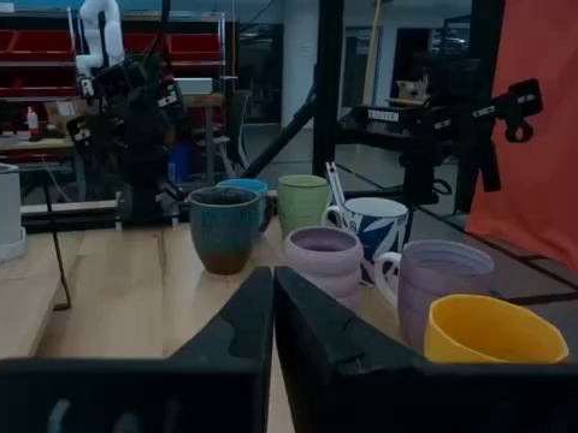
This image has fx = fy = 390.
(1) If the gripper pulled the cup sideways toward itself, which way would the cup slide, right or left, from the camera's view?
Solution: left
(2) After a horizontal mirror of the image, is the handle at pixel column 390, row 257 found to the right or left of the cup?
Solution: right
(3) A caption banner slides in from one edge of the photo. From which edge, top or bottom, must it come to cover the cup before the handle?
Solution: bottom
